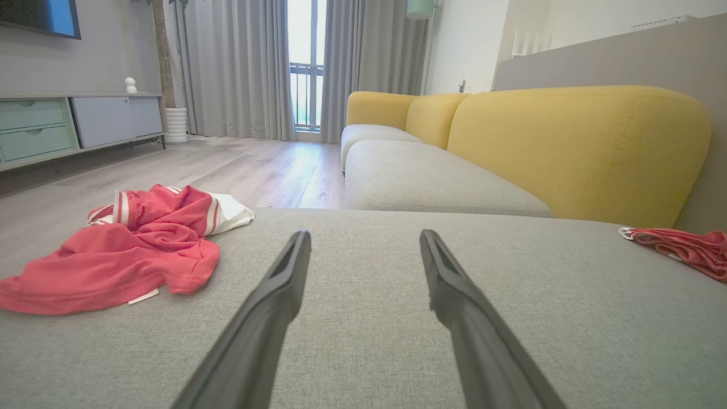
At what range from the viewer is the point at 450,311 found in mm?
75

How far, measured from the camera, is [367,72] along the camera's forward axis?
349.2cm

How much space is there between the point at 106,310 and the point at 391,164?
2.806 feet

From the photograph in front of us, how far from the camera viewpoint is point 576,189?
29.31 inches

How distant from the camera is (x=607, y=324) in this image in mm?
265

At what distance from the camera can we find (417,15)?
2.918 m

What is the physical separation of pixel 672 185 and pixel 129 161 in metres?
3.043

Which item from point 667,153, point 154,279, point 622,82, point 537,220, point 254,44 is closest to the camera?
point 154,279

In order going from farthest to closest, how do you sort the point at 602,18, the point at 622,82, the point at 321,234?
the point at 602,18, the point at 622,82, the point at 321,234

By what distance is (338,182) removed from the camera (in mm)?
2057

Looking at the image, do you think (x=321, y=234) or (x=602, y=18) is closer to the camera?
(x=321, y=234)

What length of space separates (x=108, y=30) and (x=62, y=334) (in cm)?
326.3

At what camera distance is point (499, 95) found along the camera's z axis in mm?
1255

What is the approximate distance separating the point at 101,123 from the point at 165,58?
1300 mm

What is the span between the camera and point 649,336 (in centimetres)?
25.6

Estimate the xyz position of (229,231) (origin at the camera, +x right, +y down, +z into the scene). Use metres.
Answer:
(-0.188, 0.020, 0.388)

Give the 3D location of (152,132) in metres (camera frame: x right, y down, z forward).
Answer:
(-1.888, -0.760, 2.416)

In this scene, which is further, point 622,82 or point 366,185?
point 622,82

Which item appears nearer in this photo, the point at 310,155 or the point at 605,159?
the point at 605,159

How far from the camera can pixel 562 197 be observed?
78.9 cm

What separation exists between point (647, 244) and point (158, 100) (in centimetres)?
326.9

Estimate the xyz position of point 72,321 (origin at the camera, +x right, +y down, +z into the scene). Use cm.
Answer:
(-25.0, 9.0, 22.4)

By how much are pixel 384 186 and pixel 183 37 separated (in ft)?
12.801
